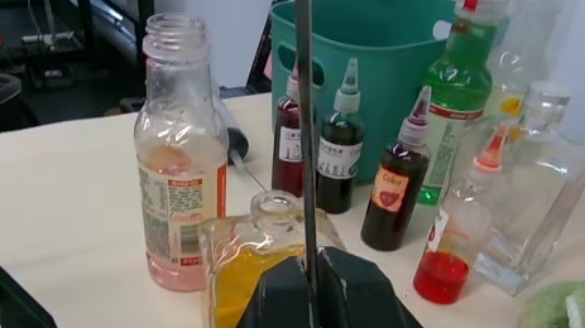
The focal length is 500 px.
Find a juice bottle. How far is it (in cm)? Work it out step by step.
Position in the image: (459, 78)
Opposite edges: (424, 82), (483, 107)
Size in the image = √((483 - 424)² + (107 - 82)²) = 64 px
Actual size ≈ 5.6 cm
Depth = focal length × actual size / size in the image = 500 × 5.6 / 64 = 43.8 cm
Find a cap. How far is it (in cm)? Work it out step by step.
Position in the image: (482, 5)
Opposite edges: (457, 1), (505, 10)
Size in the image = √((505 - 457)² + (10 - 1)²) = 49 px
Actual size ≈ 3.9 cm
Depth = focal length × actual size / size in the image = 500 × 3.9 / 49 = 39.8 cm
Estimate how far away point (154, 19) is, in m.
0.292
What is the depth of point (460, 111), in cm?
43.3
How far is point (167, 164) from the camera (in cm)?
31.4
